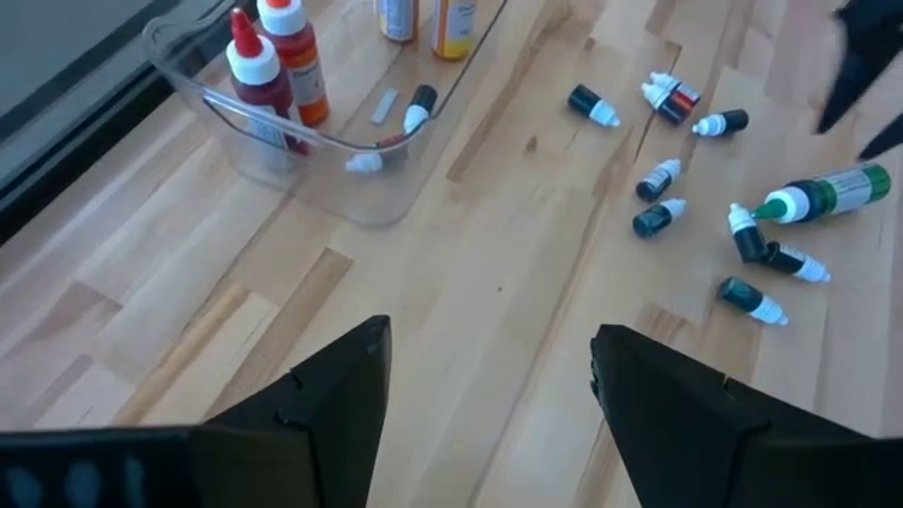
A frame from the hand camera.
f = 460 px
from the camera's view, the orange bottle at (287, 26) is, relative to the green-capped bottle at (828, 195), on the left.
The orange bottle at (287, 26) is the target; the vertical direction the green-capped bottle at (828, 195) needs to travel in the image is up.
